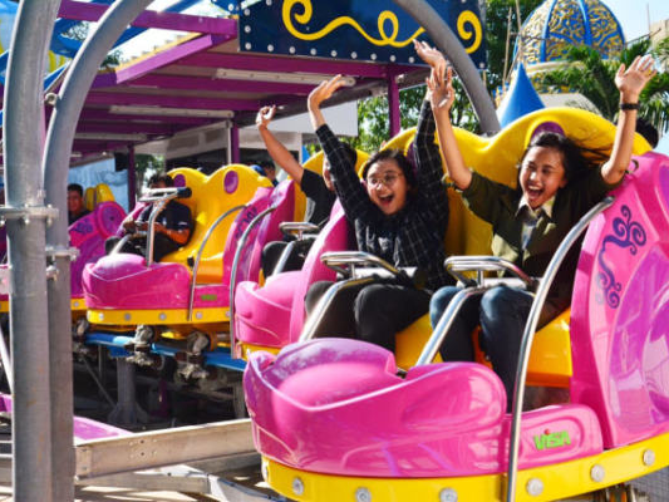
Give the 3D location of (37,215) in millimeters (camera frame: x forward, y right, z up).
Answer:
(1873, -654, 79)

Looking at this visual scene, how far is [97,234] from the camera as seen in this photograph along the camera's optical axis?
6.69 meters

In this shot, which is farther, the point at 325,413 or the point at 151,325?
the point at 151,325

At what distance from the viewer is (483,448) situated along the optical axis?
1782 millimetres

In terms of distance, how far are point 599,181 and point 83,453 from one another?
1.69 metres

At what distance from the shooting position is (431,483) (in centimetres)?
176

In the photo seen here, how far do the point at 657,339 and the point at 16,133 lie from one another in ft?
5.23

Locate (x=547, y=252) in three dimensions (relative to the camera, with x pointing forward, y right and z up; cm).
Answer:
(244, 61, -1)

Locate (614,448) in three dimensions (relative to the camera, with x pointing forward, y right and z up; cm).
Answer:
(199, 66, -47)

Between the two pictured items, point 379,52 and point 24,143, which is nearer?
point 24,143

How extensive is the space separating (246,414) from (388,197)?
7.22 feet

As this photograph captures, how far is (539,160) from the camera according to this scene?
248 centimetres

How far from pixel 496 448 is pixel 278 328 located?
5.09ft

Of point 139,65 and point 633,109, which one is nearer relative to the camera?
point 633,109

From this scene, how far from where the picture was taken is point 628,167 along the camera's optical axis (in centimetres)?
224

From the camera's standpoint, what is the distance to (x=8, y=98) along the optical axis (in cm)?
186

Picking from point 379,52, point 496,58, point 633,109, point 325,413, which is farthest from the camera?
point 496,58

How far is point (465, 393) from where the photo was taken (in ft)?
5.81

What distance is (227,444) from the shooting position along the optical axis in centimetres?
286

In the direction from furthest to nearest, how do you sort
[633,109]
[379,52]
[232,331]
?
[379,52] → [232,331] → [633,109]

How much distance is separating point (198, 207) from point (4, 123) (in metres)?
4.00

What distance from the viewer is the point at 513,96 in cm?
715

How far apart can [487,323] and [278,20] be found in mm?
3421
